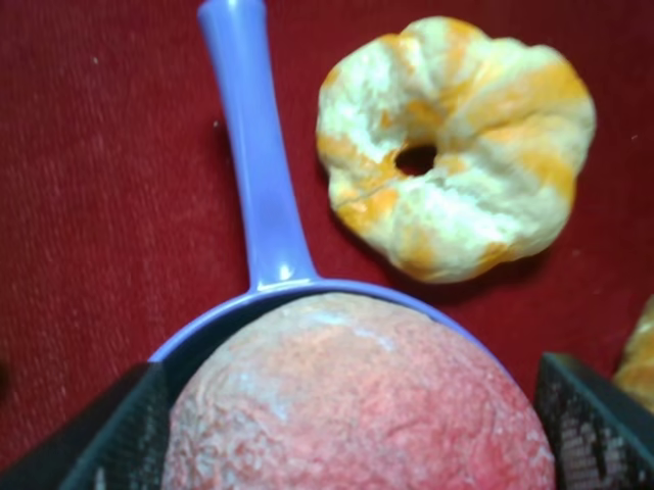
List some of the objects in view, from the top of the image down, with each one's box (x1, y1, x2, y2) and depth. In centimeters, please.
purple toy pan: [150, 0, 493, 403]; 20.6 cm
yellow brown toy bread: [317, 17, 596, 283]; 23.9 cm

